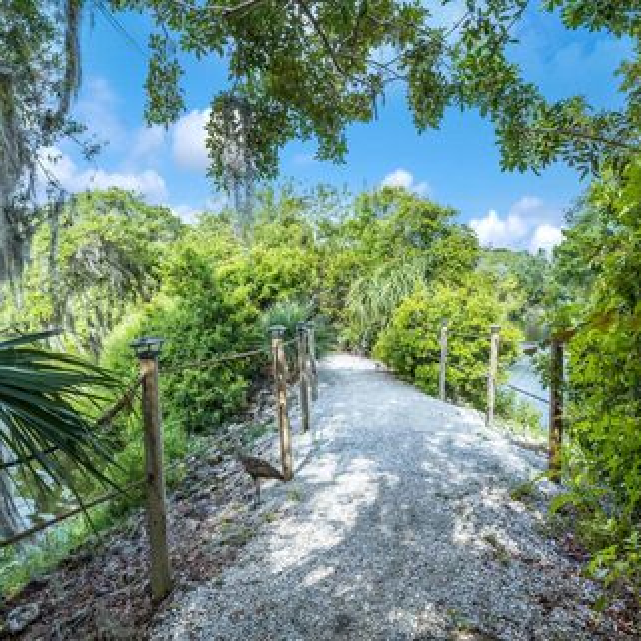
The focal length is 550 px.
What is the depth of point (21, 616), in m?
2.766
